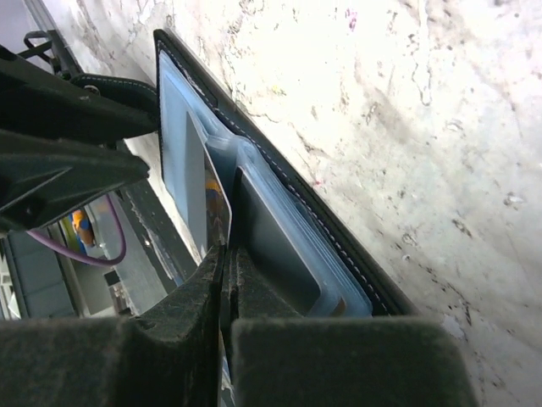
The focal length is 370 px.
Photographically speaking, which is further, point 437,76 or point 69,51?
point 69,51

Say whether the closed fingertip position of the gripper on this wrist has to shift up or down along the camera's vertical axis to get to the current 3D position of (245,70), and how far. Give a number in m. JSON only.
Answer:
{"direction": "up", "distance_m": 0.064}

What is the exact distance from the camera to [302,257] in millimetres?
110

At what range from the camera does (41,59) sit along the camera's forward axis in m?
0.43

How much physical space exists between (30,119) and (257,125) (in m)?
0.14

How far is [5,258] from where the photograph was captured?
188.7cm

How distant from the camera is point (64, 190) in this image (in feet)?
0.61

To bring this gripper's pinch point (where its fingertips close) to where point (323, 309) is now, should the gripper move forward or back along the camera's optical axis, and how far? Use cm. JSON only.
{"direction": "back", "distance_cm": 4.0}

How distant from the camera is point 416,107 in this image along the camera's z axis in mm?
79

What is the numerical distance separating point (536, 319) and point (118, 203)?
0.42 meters

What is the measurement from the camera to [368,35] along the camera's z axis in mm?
82

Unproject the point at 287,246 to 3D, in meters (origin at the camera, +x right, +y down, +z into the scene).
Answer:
(0.005, 0.013, 0.116)

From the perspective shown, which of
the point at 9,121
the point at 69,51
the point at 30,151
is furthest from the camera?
the point at 69,51

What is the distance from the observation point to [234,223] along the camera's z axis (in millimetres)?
145

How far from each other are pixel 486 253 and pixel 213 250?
8.6cm

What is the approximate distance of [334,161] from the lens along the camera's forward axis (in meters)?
0.10

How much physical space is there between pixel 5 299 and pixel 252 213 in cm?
219.5

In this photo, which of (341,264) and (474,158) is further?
(341,264)

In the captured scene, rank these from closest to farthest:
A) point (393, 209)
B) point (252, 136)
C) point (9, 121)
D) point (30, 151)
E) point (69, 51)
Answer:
point (393, 209)
point (252, 136)
point (30, 151)
point (9, 121)
point (69, 51)

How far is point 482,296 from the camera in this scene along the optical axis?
3.21 inches

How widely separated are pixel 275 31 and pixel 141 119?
114 millimetres

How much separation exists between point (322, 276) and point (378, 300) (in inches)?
0.63

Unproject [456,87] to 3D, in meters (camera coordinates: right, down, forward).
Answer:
(0.035, -0.022, 0.071)

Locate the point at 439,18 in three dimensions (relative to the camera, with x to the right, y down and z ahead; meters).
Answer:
(0.031, -0.034, 0.069)

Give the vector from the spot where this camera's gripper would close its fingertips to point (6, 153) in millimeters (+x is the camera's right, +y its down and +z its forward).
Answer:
(-100, -42, 6)

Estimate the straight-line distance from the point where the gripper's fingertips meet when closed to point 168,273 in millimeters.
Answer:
203

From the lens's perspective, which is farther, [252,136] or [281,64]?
[252,136]
